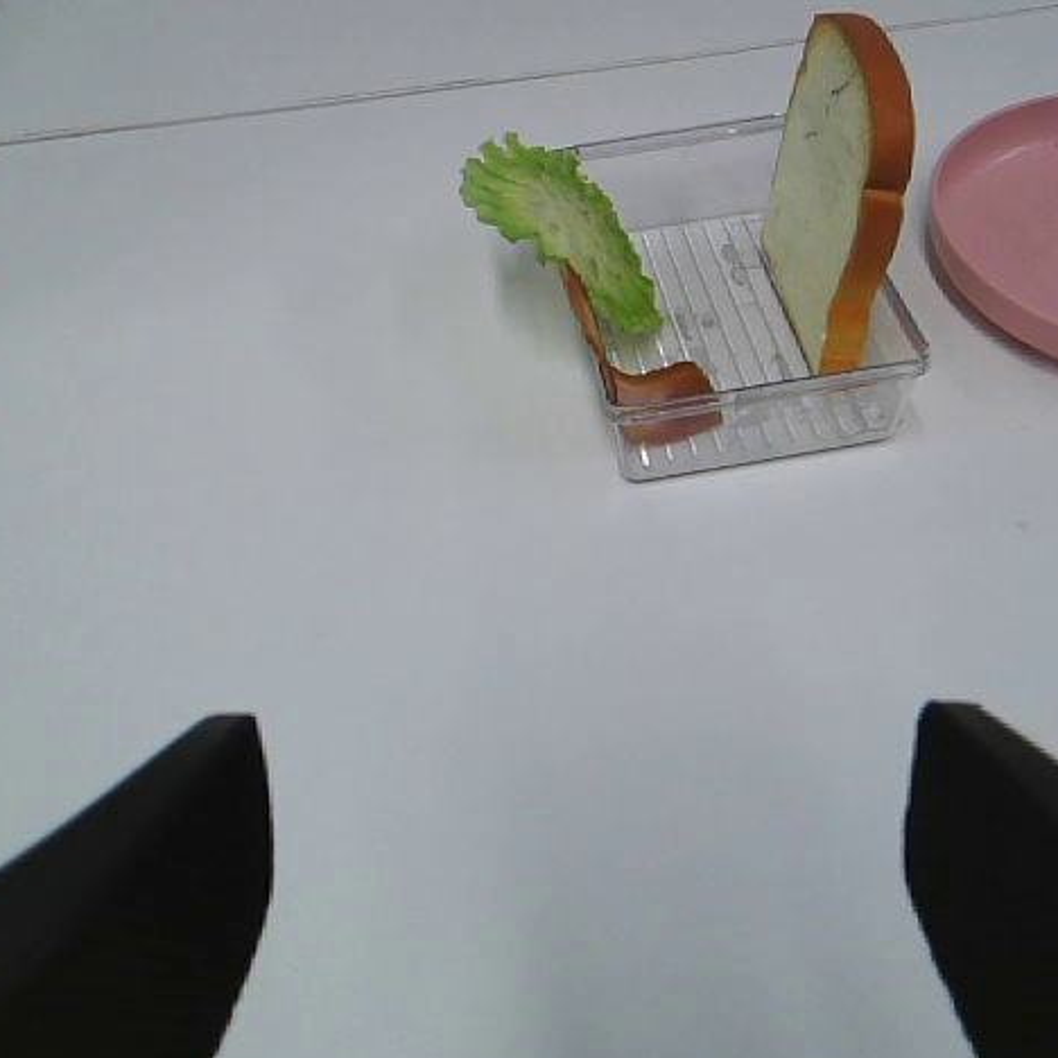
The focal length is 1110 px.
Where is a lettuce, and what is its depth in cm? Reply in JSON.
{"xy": [534, 193], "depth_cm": 51.2}
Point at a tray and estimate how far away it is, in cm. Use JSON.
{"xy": [690, 186], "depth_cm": 57.8}
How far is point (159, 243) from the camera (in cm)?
60.0
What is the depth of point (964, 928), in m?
0.107
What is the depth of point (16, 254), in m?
0.599
